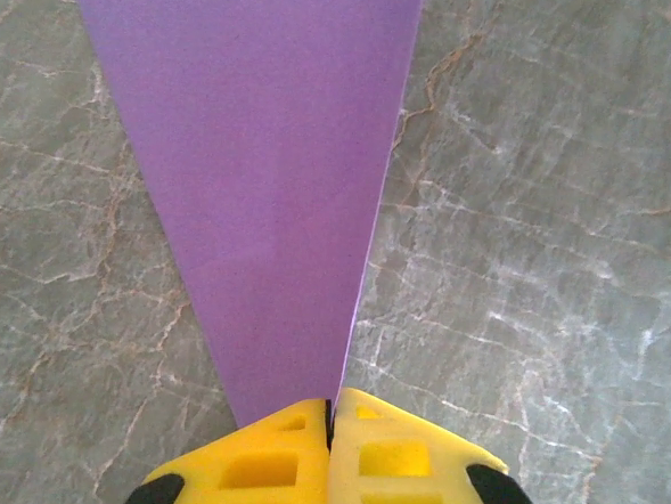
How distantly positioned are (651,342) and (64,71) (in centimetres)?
18.0

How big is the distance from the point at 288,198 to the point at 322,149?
0.057 ft

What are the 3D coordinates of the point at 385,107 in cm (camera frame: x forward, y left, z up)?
(13.0, -1.5, 4.2)

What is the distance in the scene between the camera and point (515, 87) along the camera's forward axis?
0.138 meters

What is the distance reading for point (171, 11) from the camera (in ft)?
0.417

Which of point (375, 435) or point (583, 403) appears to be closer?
point (375, 435)

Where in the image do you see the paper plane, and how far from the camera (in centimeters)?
(270, 193), 12.1 centimeters

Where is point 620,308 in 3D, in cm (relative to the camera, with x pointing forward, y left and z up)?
(12.7, -8.1, -1.6)

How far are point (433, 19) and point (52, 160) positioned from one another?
0.117 metres

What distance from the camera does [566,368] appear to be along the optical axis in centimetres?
12.2

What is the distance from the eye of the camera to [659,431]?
12.1 cm

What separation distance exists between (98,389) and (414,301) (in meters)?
0.081

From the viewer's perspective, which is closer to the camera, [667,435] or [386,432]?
[386,432]

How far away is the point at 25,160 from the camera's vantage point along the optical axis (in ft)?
0.378

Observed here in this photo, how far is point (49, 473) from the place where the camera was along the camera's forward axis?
0.102m

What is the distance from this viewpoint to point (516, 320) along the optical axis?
0.402ft

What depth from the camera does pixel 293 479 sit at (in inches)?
2.74

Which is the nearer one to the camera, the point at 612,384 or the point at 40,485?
the point at 40,485
